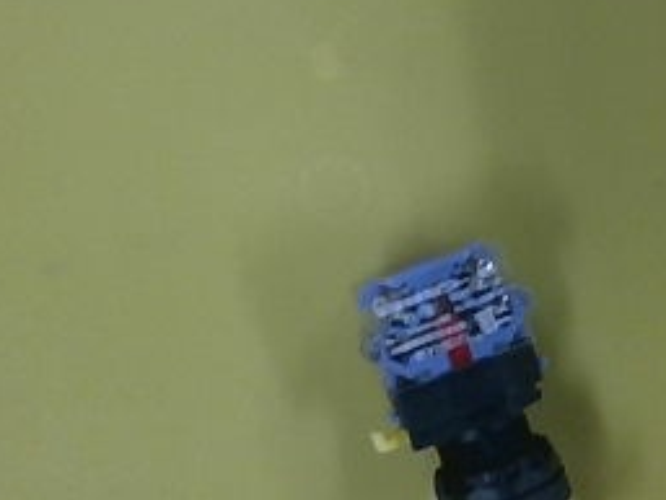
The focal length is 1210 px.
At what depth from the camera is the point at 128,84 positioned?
0.891ft

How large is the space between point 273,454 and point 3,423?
6.2 cm

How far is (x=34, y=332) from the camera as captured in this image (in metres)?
0.275

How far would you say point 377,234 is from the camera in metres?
0.277

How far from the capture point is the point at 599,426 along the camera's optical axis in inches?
11.19

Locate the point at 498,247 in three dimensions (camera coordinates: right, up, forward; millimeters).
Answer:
(39, 1, 279)

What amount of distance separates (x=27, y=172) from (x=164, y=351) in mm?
51

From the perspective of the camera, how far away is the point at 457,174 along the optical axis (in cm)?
27.7

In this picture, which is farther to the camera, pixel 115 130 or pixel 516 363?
pixel 115 130

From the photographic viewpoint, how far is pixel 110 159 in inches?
10.74

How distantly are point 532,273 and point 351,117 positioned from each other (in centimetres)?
5.6

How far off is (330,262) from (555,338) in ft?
0.183

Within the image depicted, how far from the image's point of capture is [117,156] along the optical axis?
273mm

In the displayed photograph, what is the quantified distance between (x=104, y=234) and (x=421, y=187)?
0.073m

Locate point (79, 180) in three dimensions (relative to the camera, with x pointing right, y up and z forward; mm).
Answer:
(-57, 16, 273)

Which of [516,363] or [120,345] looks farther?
[120,345]

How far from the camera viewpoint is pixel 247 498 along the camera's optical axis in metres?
0.282

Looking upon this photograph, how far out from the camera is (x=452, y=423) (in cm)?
25.1

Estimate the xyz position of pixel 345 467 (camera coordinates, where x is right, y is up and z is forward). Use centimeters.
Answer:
(0.3, -5.1, 28.2)

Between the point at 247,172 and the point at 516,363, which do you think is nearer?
the point at 516,363

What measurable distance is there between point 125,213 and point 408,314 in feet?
0.230
